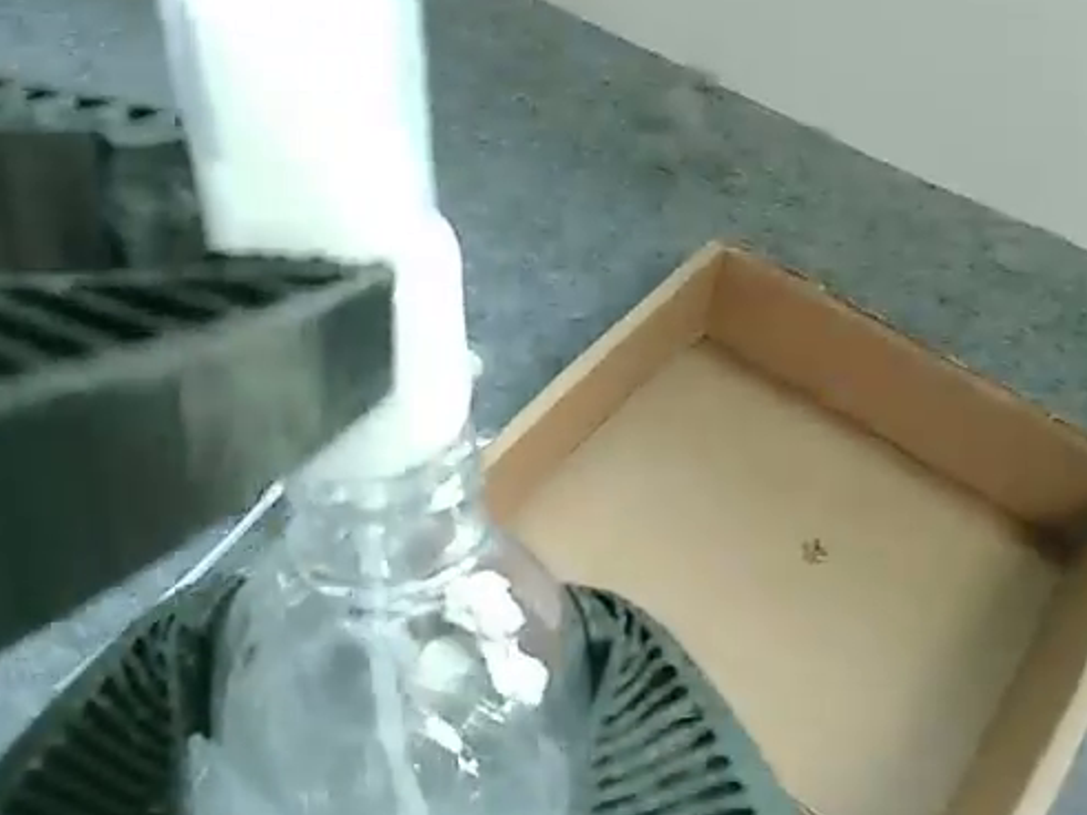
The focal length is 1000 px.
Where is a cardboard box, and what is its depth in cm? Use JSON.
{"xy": [864, 532], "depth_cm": 31.1}
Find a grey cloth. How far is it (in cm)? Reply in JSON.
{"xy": [594, 160], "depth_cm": 42.9}
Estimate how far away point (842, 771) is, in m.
0.261
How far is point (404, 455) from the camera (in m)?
0.097
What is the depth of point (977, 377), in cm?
30.7
